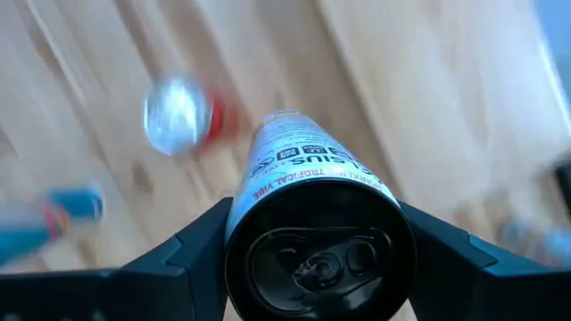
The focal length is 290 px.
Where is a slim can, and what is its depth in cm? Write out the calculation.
Position in the image: (319, 263)
Edge pixels: (228, 215), (403, 215)
Apparent size = 403 - 228 = 175 px
Actual size ~ 4.9 cm
Depth = focal length * actual size / apparent size = 290 * 4.9 / 175 = 8.1 cm
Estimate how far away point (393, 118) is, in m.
0.314
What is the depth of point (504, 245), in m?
0.366
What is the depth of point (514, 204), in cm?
37.0
